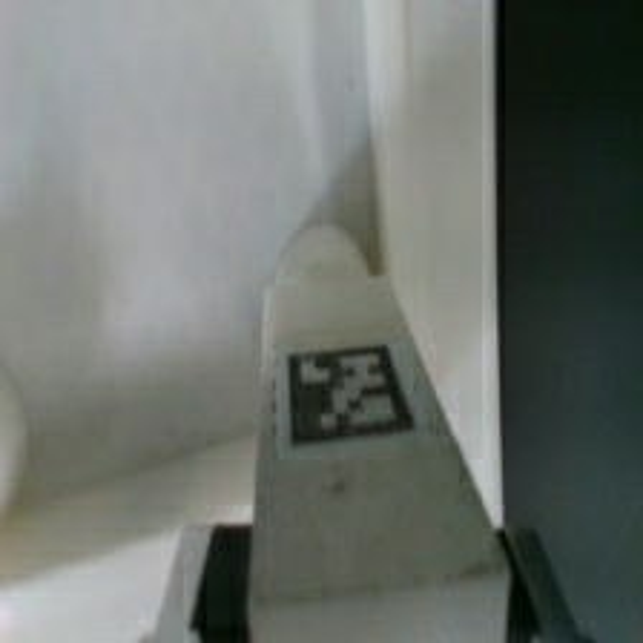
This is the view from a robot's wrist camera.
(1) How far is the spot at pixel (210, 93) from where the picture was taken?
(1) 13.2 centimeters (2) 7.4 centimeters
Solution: (1) 13.2 centimeters
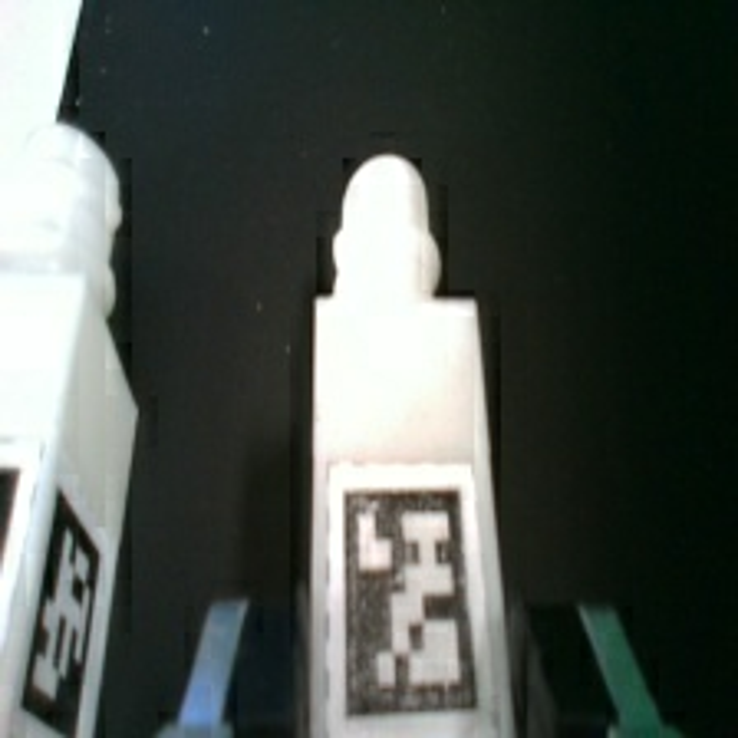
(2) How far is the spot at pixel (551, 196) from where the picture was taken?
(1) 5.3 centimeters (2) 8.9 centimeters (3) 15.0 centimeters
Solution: (3) 15.0 centimeters
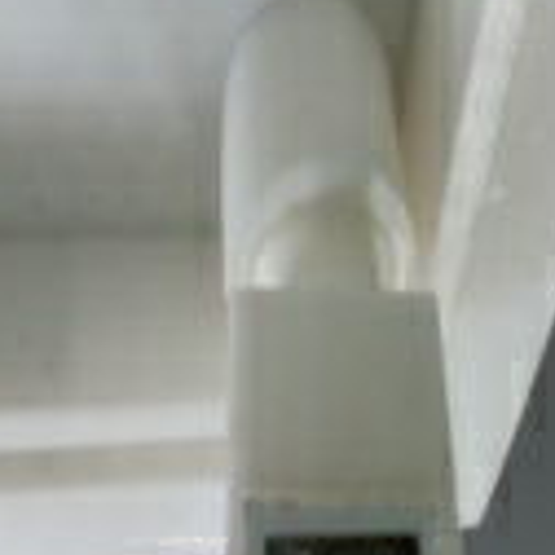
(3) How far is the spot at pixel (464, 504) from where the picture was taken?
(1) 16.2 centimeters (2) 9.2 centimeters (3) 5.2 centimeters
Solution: (1) 16.2 centimeters
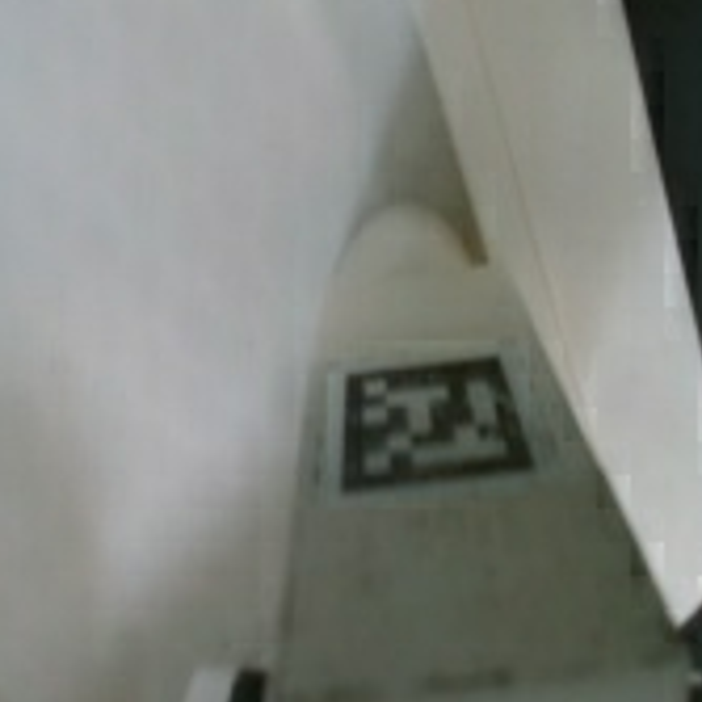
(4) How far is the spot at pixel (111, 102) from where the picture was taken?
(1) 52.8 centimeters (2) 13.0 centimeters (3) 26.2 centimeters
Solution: (2) 13.0 centimeters
